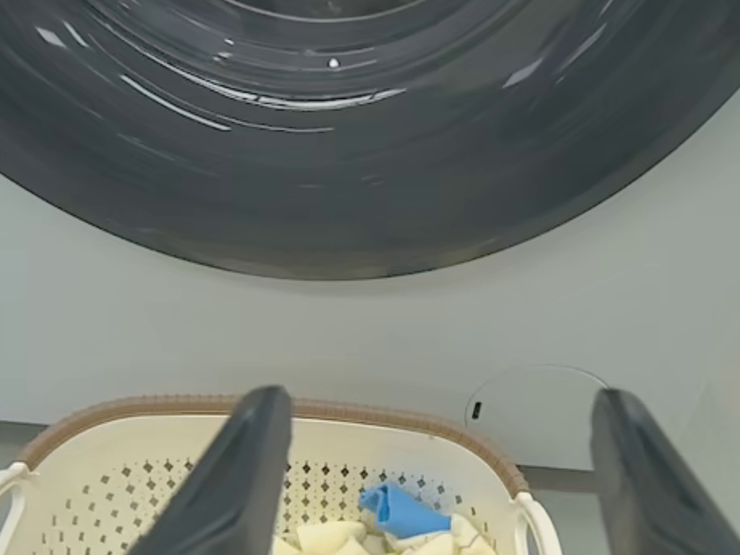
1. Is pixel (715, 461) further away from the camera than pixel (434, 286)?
Yep
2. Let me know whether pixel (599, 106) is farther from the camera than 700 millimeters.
Nope
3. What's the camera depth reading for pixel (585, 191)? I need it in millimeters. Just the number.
389
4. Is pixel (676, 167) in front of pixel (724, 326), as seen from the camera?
Yep
